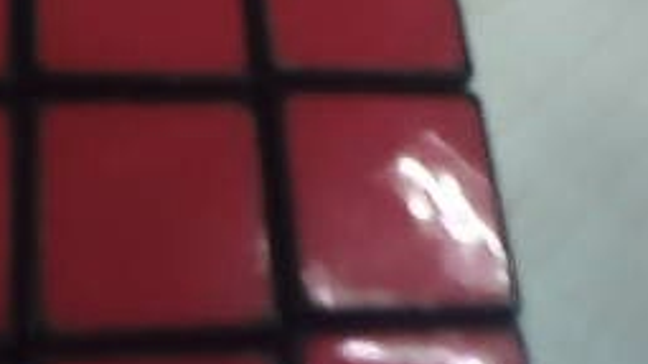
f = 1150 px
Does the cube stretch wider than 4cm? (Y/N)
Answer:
N
